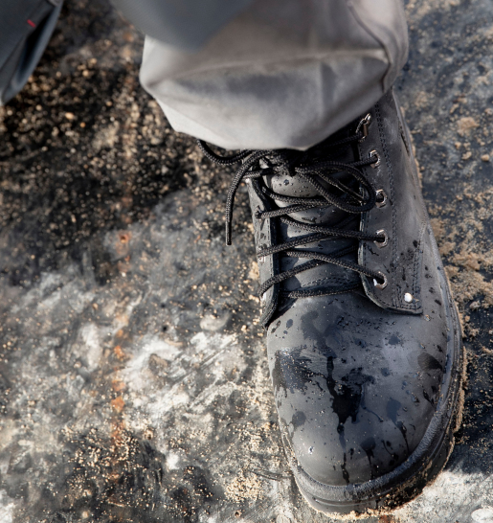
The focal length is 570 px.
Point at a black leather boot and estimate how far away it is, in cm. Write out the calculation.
Pixel: (353, 312)
Opposite edges: (330, 137), (379, 505)
Apparent span = sqrt((379 - 330)^2 + (505 - 137)^2) = 371 px
Actual span ≈ 22.0 cm
Distance from the camera = focal length * actual span / apparent span = 570 * 22.0 / 371 = 33.8 cm
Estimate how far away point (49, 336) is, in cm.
45.5
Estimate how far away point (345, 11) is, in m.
0.28
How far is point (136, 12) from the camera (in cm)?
27.3
